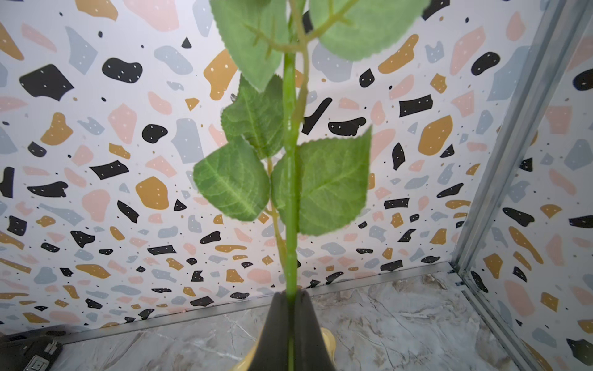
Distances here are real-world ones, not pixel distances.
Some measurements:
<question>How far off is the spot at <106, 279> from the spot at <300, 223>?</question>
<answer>60.1 centimeters</answer>
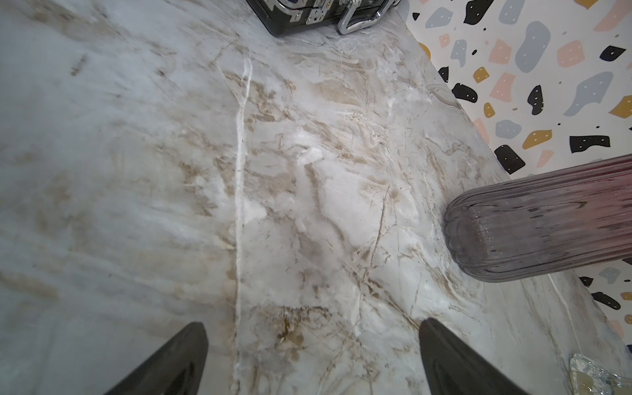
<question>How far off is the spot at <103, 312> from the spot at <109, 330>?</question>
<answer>0.9 centimeters</answer>
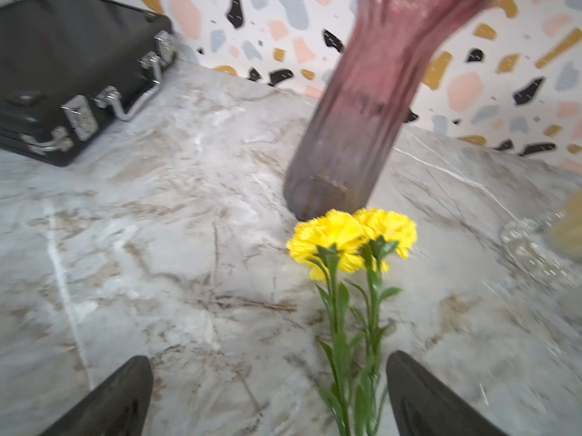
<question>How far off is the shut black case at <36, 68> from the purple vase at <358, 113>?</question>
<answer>35.0 centimeters</answer>
